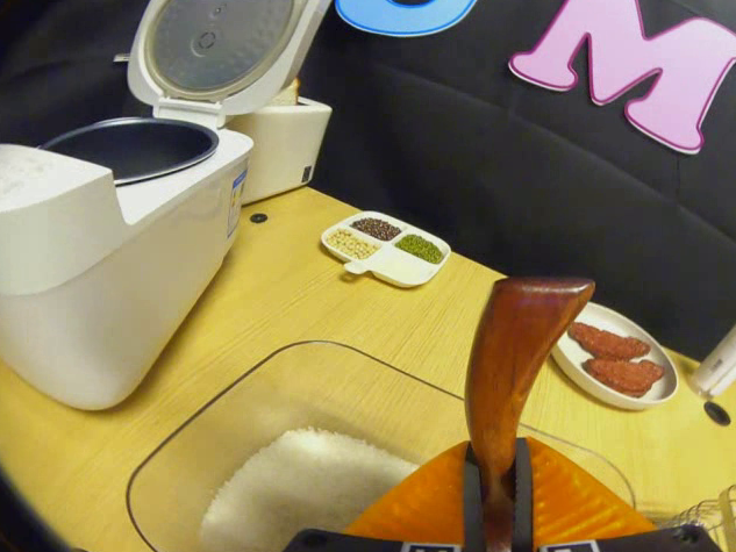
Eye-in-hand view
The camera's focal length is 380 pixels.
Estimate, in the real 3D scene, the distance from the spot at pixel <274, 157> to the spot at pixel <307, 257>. 18.5 centimeters
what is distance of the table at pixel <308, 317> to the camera 37.0 centimeters
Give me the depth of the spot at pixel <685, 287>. 50.2 centimeters
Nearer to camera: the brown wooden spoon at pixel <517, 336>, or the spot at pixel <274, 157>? the brown wooden spoon at pixel <517, 336>
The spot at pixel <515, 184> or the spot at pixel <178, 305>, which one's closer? the spot at pixel <178, 305>
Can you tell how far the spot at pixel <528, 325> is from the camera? 9.1 centimeters
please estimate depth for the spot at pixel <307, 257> 46.8 centimeters
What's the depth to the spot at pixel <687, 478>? 21.3 centimeters
